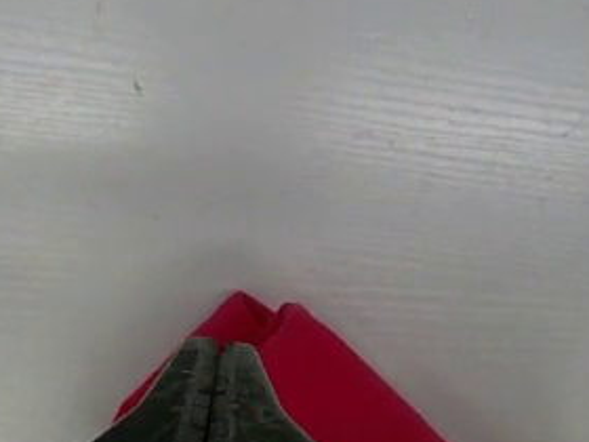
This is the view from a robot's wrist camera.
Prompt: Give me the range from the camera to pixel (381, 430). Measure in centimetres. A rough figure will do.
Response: Approx. 26 cm.

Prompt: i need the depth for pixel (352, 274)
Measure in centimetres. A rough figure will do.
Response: Approx. 30 cm.

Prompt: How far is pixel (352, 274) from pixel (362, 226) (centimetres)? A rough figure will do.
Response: Approx. 2 cm.

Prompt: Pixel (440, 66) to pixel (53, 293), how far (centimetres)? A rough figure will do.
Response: Approx. 16 cm.

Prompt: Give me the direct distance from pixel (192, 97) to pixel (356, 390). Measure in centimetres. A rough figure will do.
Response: Approx. 11 cm.

